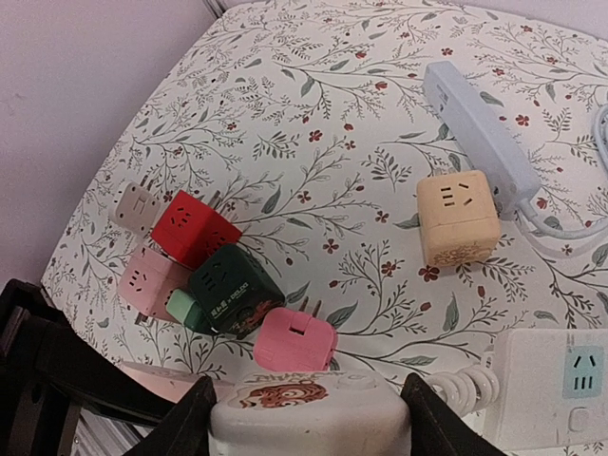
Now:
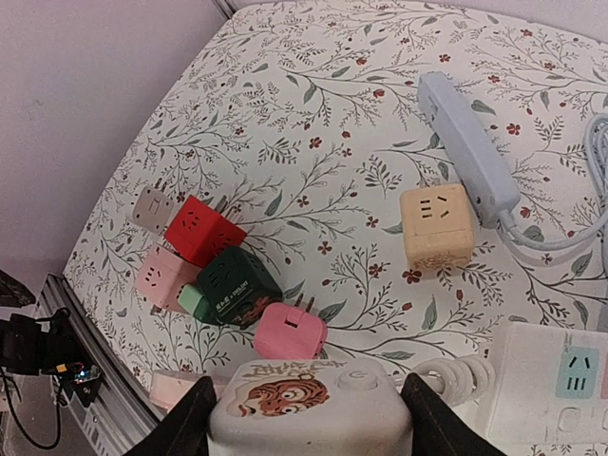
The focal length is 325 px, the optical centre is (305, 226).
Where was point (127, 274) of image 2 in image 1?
[109, 280]
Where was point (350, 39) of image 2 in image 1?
[347, 34]
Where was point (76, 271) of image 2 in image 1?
[55, 278]
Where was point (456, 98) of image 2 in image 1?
[466, 87]
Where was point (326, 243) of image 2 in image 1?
[332, 241]
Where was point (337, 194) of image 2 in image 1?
[342, 188]
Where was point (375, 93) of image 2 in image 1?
[377, 85]
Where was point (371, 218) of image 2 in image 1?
[381, 213]
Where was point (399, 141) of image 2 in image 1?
[406, 132]
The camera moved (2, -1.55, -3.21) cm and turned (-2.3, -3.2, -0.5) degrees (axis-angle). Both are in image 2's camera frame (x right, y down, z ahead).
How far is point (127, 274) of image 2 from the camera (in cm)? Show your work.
Match in image 1: (109, 280)
Lens distortion: too large to triangulate
Estimated depth ≈ 43.2 cm
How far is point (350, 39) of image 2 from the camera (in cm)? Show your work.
Match in image 1: (347, 34)
Lens distortion: too large to triangulate
Estimated depth ≈ 44.2 cm
